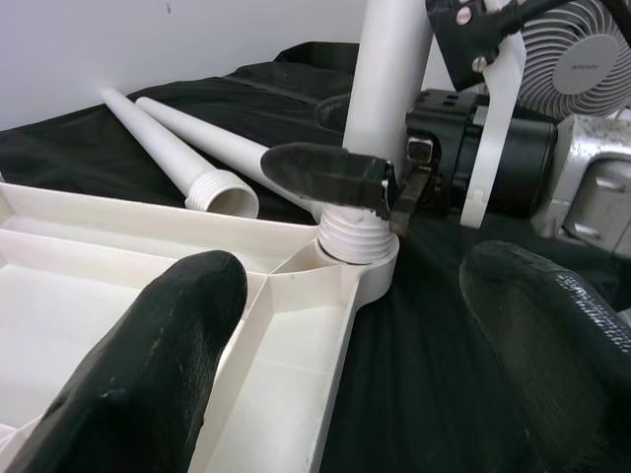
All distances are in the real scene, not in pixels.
the spot at pixel (x=171, y=156) → the spot at pixel (x=370, y=171) length:
26.3 centimeters
the spot at pixel (x=370, y=171) distance from lens:
18.2 centimeters
estimated 3D distance, the spot at pixel (x=499, y=304) to the spot at pixel (x=216, y=300):
6.0 centimeters
deeper of the spot at pixel (x=114, y=91) and the spot at pixel (x=216, y=300):
the spot at pixel (x=114, y=91)
the spot at pixel (x=291, y=388) camera depth:
22.0 centimeters
depth of the spot at pixel (x=171, y=156):
38.2 centimeters
the spot at pixel (x=536, y=281) distance from viewpoint:
7.4 centimeters
